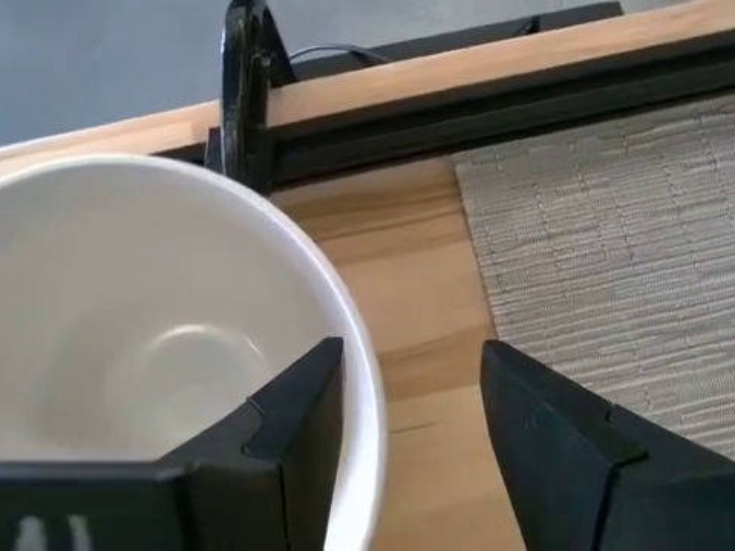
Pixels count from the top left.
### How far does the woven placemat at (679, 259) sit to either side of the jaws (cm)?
Should be 11.8 cm to the right.

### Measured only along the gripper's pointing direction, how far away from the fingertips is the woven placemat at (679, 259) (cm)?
10.3 cm from the fingertips.

